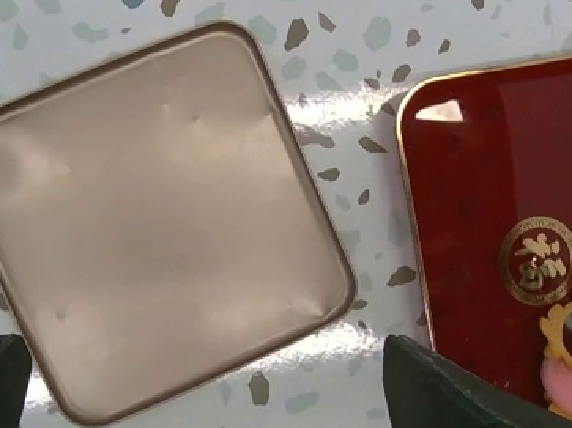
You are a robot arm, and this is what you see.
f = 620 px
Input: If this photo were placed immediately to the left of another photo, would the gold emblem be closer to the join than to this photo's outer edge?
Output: Yes.
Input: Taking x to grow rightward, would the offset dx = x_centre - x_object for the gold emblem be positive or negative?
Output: Negative.
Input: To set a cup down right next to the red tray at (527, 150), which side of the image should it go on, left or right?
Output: Right.
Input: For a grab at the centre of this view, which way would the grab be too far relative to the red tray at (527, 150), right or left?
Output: Left.
